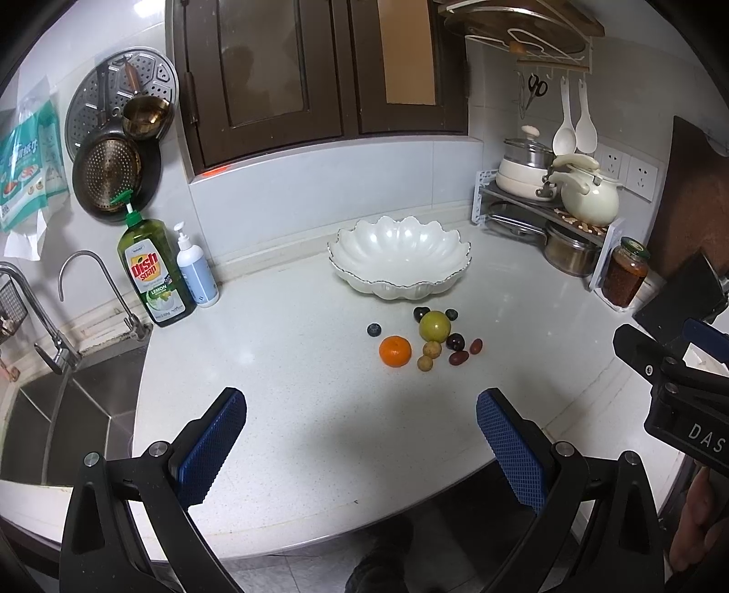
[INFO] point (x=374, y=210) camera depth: 67.8 cm
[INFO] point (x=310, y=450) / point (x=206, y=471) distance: 26.5 cm
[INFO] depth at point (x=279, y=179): 54.2 cm
